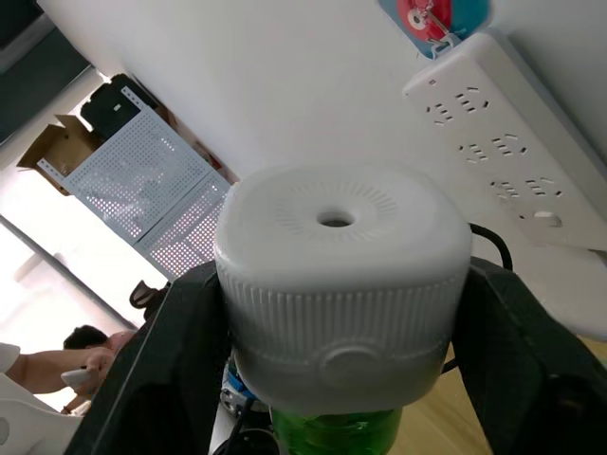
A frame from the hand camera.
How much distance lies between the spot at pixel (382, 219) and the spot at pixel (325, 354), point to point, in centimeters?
3.1 cm
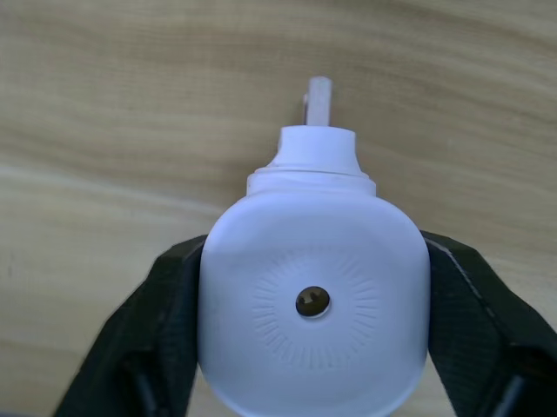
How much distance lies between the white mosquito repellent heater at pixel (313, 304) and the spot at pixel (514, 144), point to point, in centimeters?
9.3 cm
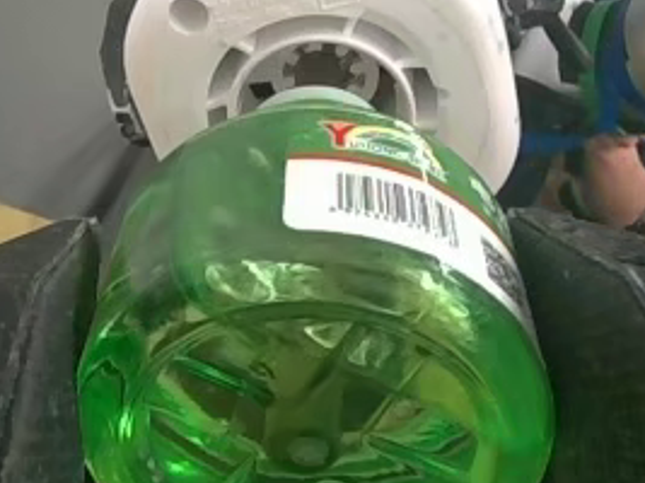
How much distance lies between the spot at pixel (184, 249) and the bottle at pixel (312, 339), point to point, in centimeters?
1.4 cm
